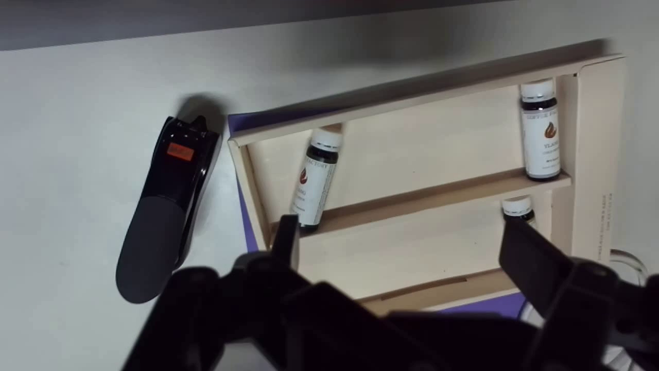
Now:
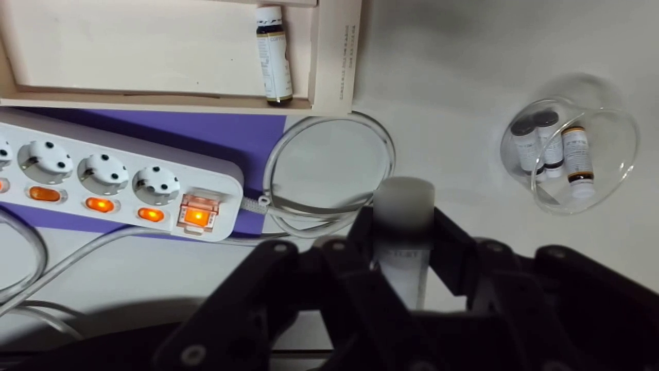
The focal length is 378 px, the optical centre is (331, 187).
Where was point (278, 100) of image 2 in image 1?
hidden
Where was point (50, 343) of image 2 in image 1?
out of view
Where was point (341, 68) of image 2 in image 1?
[598, 233]
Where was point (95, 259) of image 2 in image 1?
out of view
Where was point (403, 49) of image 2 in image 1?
[646, 184]
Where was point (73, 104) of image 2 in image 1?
hidden
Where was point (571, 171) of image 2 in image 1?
out of view
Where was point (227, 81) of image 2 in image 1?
[471, 262]
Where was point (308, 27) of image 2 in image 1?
[550, 198]
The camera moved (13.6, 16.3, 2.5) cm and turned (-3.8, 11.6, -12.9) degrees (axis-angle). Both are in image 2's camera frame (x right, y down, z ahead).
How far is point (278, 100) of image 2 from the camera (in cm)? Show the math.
In image 1: hidden, so can't triangulate
Estimated depth ≈ 33.7 cm
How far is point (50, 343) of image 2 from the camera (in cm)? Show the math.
In image 1: out of view, so can't triangulate
Estimated depth ≈ 43.5 cm
